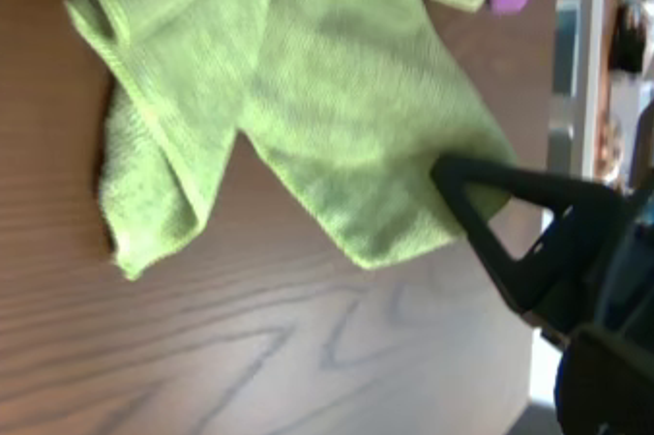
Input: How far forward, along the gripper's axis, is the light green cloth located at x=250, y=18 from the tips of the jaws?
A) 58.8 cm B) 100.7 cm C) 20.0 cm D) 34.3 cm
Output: C) 20.0 cm
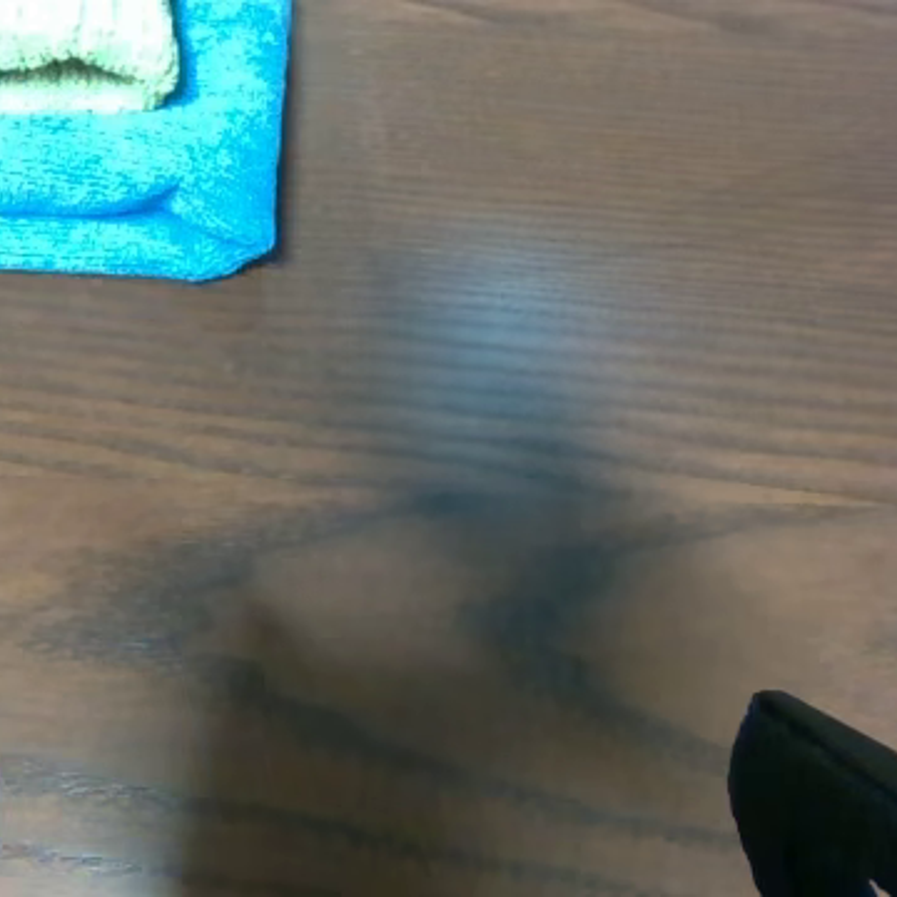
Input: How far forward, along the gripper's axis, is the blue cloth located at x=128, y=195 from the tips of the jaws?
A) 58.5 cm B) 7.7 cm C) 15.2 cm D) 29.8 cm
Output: C) 15.2 cm
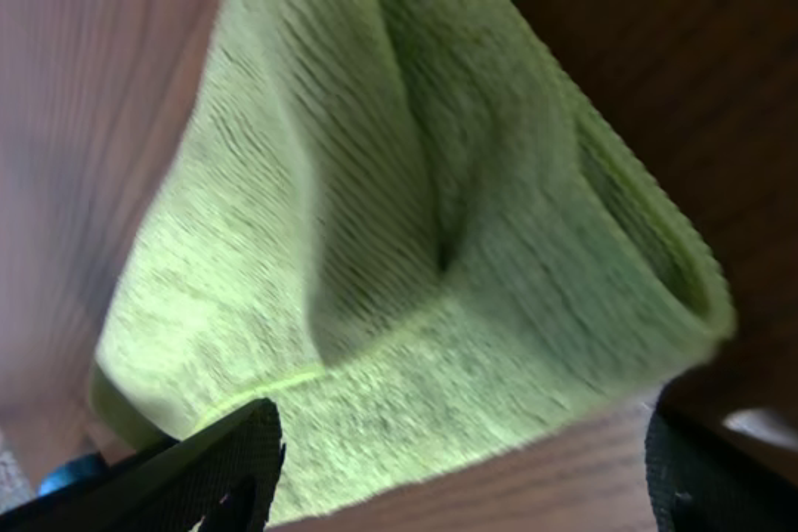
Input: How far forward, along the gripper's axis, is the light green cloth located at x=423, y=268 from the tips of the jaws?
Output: 1.6 cm
